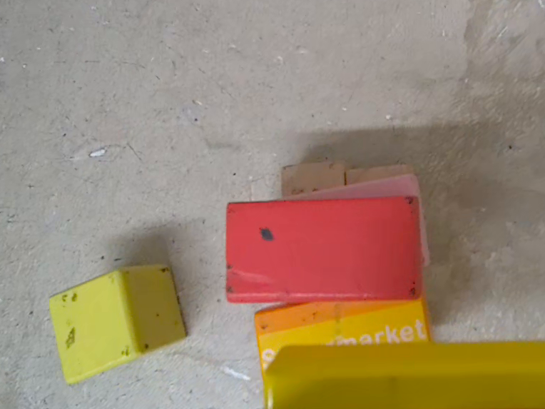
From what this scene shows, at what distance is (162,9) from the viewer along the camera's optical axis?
0.23m

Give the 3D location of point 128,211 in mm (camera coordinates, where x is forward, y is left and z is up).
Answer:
(229, 55, -2)

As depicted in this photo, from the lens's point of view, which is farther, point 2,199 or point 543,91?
point 2,199

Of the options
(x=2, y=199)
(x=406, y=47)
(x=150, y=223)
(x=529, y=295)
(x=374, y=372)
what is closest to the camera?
(x=374, y=372)

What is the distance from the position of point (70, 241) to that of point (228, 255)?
101mm

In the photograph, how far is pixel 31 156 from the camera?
24.8cm

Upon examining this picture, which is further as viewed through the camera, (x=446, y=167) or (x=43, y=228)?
(x=43, y=228)

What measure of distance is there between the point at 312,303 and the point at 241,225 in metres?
0.03

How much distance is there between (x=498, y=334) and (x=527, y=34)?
0.358ft

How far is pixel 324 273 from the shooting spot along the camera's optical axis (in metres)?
0.15

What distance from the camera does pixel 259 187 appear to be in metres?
0.21

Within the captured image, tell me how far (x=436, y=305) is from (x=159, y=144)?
0.13 metres

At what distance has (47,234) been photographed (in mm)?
243

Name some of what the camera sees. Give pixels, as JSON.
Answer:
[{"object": "orange wooden block", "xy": [345, 332]}]

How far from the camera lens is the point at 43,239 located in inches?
9.58

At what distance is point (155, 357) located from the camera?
22.0 cm

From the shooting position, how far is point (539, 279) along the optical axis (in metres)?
0.16

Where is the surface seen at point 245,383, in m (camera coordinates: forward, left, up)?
(0.205, 0.007, -0.065)
